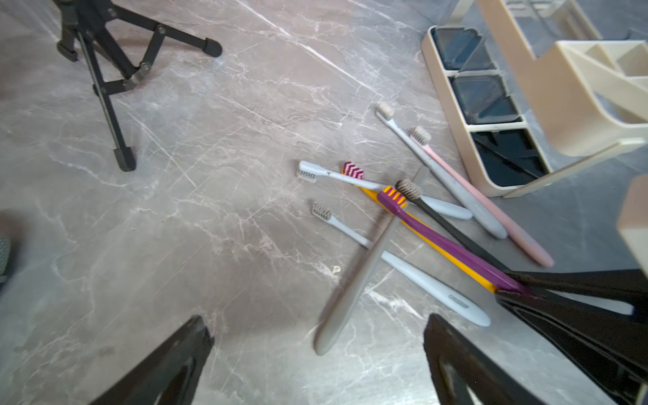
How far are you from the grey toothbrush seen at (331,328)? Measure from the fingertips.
11.3 cm
